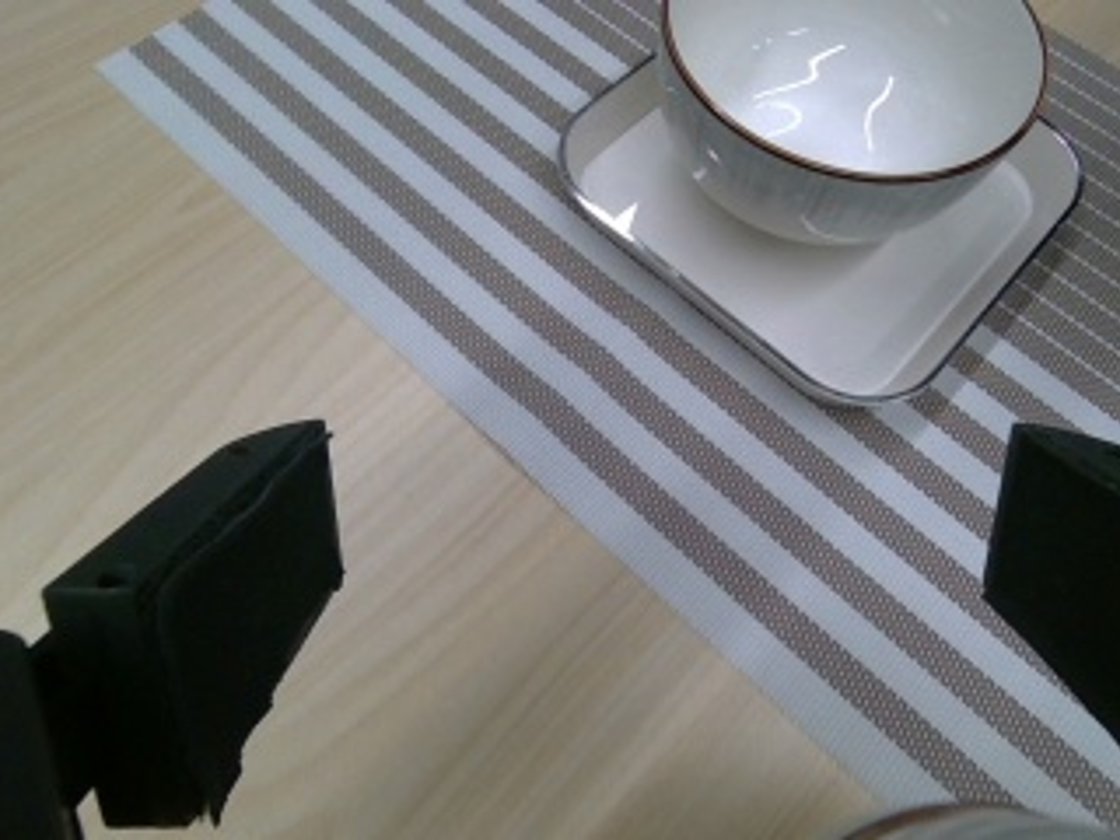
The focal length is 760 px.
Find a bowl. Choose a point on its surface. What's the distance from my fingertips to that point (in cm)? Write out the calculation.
Where the fingertips would meet: at (659, 470), depth ≈ 11.4 cm
Bowl: at (848, 106), depth ≈ 25.7 cm
Ahead = object depth - fingertip depth = 25.7 - 11.4 = 14.3 cm
Right of the fingertips ≈ 7.7 cm
Down from the fingertips ≈ -11.4 cm
Distance = √(ahead² + right² + down²) = √(14.3² + 7.7² + (-11.4)²) = 19.8 cm
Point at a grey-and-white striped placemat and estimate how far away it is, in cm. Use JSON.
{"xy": [369, 113], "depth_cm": 29.0}
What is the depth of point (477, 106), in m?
0.295
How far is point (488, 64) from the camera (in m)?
0.303
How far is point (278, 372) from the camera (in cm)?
24.7
